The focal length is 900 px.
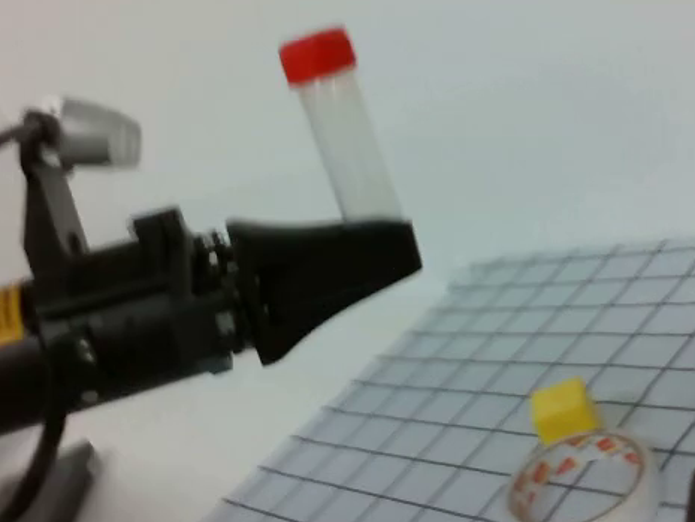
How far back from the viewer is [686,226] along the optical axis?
78.9cm

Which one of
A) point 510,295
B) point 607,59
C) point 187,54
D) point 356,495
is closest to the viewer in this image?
point 356,495

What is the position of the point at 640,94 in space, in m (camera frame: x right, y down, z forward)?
(0.243, -0.138, 0.749)

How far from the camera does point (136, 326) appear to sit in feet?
1.195

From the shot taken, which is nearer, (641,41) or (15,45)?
(641,41)

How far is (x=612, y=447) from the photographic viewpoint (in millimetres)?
548

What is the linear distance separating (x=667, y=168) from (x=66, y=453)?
2.535 feet

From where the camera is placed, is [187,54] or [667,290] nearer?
[667,290]

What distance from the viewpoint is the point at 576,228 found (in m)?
0.879

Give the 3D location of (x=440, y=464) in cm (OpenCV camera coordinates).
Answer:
(6.7, 14.7, 64.5)

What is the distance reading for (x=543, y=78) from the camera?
0.807 metres

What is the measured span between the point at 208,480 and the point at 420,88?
1.482ft

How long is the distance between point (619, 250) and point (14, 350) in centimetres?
60.1

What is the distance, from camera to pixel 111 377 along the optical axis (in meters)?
0.368

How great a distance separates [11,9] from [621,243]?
1.025 m

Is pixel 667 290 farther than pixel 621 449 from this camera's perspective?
Yes

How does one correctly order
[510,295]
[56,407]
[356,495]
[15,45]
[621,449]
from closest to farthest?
[56,407] → [621,449] → [356,495] → [510,295] → [15,45]

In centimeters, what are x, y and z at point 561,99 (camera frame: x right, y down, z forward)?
(19.1, -14.5, 80.6)

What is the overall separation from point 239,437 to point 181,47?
1.657 ft

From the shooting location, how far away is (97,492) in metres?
1.040

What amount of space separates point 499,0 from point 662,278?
0.916 ft

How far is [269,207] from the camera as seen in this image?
1.241 m

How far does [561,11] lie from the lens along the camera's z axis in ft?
2.483
